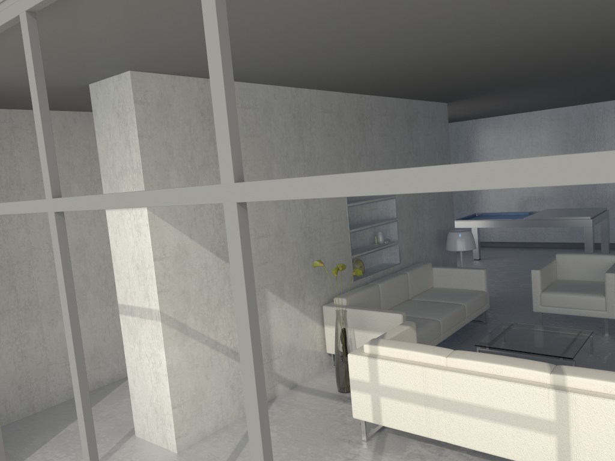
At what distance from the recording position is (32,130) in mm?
4419

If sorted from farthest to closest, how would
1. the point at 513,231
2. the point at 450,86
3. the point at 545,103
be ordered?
1. the point at 513,231
2. the point at 545,103
3. the point at 450,86

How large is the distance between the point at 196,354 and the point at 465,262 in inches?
258

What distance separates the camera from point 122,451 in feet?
12.0

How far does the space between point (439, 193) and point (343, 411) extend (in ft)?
11.6

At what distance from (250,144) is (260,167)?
0.19 meters

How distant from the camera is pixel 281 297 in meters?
4.37

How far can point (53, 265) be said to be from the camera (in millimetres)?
4556

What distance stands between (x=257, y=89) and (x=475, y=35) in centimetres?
170

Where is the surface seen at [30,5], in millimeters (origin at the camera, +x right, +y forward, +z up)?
(-952, 1834, 775)

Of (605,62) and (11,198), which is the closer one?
(11,198)

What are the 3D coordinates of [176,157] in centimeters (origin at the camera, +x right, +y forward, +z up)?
(-87, 356, 49)

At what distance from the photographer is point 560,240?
9.60 metres

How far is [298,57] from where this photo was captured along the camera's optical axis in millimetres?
3362

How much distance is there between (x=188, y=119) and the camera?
3.63 metres

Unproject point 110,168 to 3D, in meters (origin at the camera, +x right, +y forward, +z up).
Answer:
(-1.32, 3.57, 0.42)

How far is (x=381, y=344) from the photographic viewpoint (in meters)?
3.39

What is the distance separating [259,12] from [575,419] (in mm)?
2447

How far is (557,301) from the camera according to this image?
5261mm

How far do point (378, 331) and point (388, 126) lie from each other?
7.71 ft

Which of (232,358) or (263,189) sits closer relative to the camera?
(263,189)

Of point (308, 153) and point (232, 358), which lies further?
point (308, 153)

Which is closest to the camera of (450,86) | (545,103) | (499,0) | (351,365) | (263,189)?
(263,189)
